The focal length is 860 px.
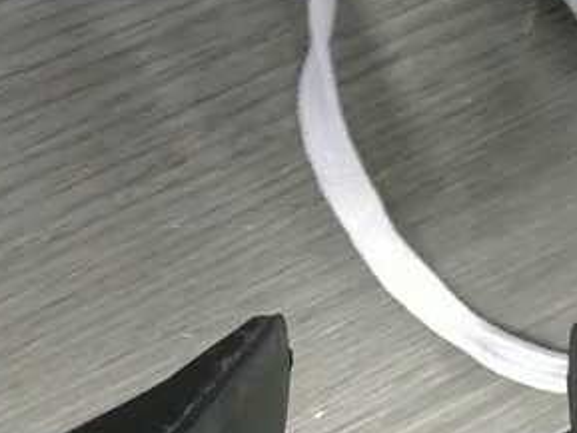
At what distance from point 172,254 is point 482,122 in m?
0.07

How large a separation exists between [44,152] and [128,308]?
36mm

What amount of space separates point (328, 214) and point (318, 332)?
29mm

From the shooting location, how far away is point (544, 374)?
214 mm

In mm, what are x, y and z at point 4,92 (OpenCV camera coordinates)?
(-46, -20, 153)

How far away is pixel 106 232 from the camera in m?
0.17

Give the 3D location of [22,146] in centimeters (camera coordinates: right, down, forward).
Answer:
(-4.4, -1.2, 15.8)

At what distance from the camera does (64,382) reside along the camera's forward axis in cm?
18.1

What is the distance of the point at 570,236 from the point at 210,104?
3.60 inches

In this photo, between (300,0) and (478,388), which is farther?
(478,388)

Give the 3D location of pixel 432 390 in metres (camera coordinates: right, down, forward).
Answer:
(0.035, 0.042, 0.208)

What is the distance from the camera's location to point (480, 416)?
0.22 meters

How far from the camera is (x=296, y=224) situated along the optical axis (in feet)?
0.58

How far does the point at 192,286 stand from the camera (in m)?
0.18

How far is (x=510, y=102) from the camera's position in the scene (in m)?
0.18

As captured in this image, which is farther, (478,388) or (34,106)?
(478,388)

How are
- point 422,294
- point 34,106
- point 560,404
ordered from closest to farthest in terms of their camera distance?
1. point 34,106
2. point 422,294
3. point 560,404

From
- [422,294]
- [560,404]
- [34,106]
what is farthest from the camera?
[560,404]

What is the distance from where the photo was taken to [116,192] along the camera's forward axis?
166mm

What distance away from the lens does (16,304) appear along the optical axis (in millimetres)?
171

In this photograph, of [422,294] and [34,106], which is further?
[422,294]

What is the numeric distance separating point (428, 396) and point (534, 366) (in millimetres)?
29

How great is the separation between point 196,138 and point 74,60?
2.5 centimetres
